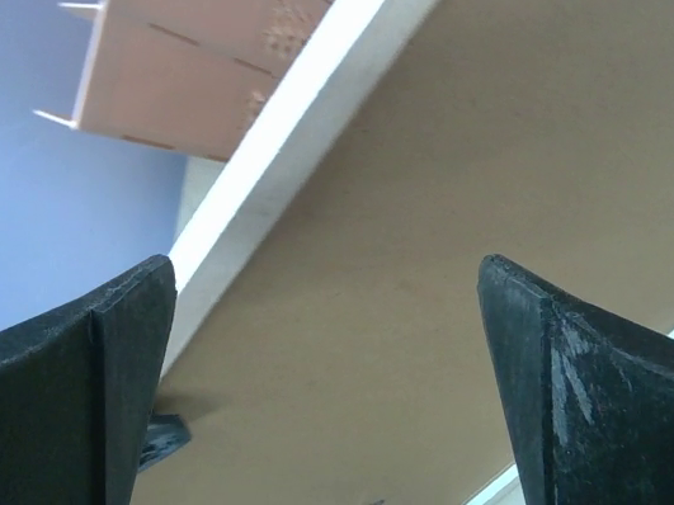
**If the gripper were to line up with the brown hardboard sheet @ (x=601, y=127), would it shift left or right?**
The brown hardboard sheet is positioned to the gripper's right.

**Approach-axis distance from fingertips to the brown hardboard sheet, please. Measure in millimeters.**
Moving straight along its axis, the tool tip reaches the level of the brown hardboard sheet after 80 mm.

